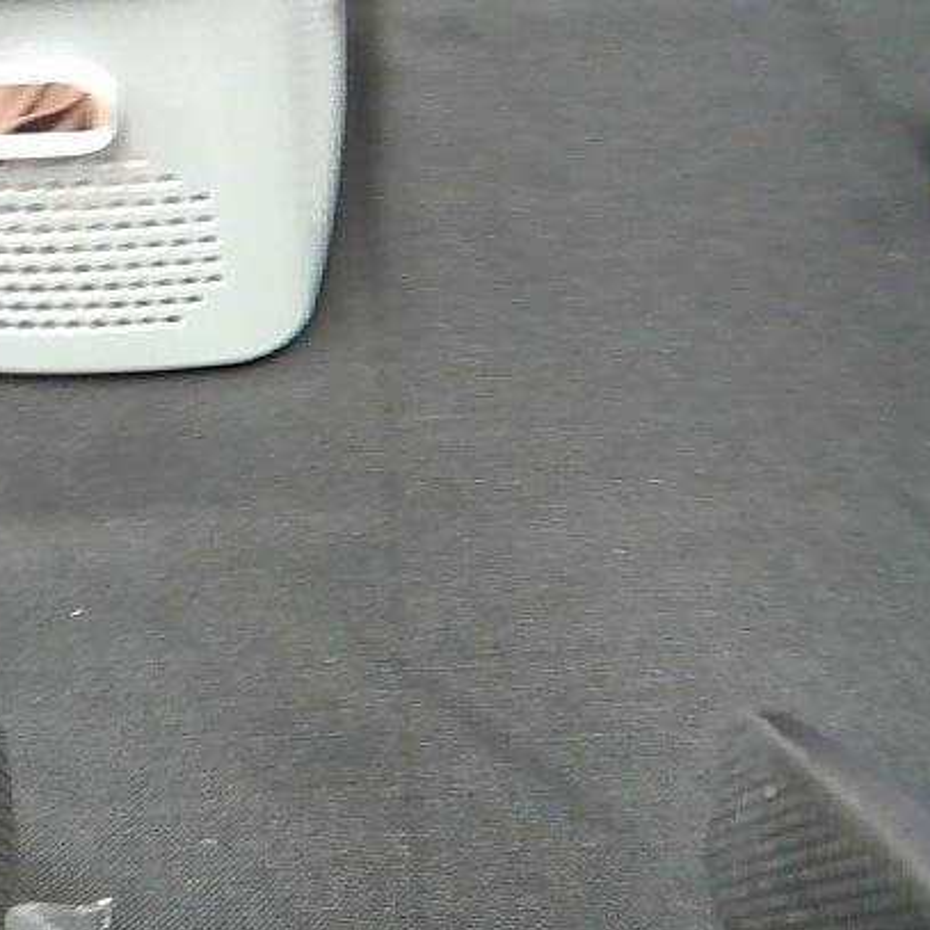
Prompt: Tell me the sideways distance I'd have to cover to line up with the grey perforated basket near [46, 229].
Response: Left 117 mm.

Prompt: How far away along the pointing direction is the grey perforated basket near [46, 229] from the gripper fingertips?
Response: 348 mm.

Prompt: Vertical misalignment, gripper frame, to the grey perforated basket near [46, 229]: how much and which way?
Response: Up 14 mm.

